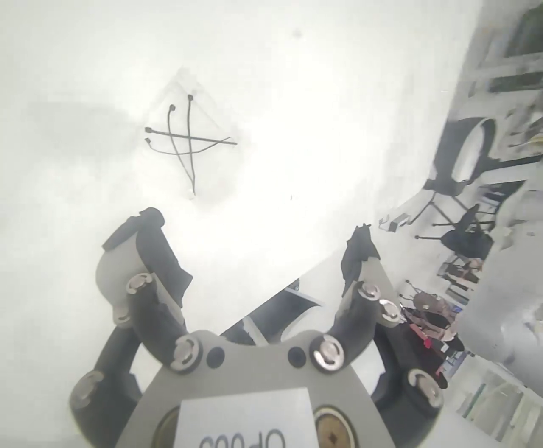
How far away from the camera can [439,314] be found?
288.2 cm

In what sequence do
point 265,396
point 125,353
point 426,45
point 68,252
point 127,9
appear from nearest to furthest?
point 265,396 < point 125,353 < point 127,9 < point 68,252 < point 426,45

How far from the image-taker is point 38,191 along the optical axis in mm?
168

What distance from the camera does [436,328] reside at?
9.243 feet

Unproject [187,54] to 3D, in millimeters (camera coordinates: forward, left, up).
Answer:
(182, 71, 162)

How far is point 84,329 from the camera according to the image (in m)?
0.235

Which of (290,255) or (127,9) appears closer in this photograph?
(127,9)

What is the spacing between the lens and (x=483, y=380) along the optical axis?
2880 mm

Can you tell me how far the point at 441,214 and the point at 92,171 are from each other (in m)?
3.785

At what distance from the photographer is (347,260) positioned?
10.5 centimetres

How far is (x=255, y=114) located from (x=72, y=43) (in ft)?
0.547

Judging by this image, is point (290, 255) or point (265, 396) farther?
point (290, 255)

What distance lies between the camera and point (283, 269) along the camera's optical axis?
39.4 cm

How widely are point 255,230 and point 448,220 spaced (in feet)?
11.990

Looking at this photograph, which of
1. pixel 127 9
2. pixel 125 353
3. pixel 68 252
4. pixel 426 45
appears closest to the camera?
pixel 125 353

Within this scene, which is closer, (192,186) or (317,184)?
(192,186)

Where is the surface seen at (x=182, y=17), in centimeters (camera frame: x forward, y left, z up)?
(17.1, 7.1, 18.5)

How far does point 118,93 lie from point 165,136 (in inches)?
1.87

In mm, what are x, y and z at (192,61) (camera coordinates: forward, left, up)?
(187, 67, 159)

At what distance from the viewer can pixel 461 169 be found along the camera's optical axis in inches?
73.68

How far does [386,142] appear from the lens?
0.400m

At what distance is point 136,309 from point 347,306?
8.3 centimetres

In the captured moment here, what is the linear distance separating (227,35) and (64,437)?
0.587 meters
